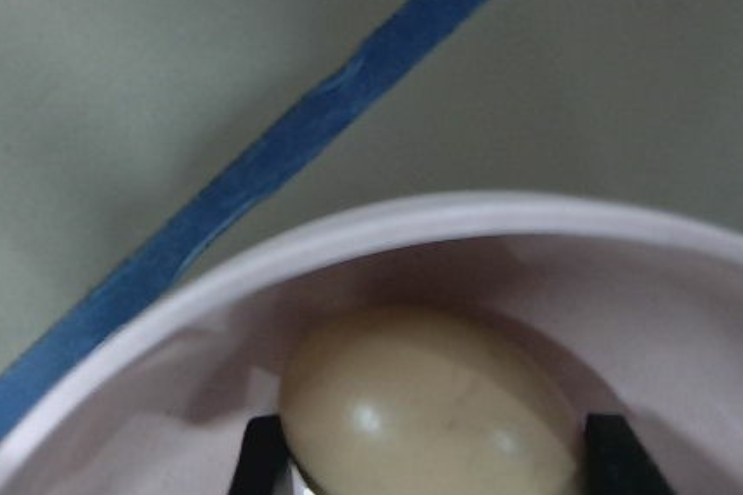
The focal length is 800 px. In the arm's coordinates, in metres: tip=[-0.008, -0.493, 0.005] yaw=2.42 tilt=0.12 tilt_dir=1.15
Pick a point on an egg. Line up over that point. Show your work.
Egg: pixel (434, 440)
Spot straight below the gripper: (434, 461)
Error right in the picture ≈ -0.003 m
Error up in the picture ≈ 0.020 m
Picture right, in the arm's axes = (cos(yaw), sin(yaw)) = (cos(2.42), sin(2.42)) = (-0.751, 0.661)
Picture up, in the arm's axes = (-sin(yaw), cos(yaw)) = (-0.661, -0.751)
Move = error right · picture right + error up · picture up = -0.003 · (-0.751, 0.661) + 0.020 · (-0.661, -0.751) = (-0.011, -0.017) m
New position = tip + move = (-0.008, -0.493) + (-0.011, -0.017) = (-0.019, -0.510) m
Distance to move = √((-0.011)² + (-0.017)²) = 0.02025 m
Lined up before moving (within 0.02 m)? 0.02025 ≥ 0.02, so no
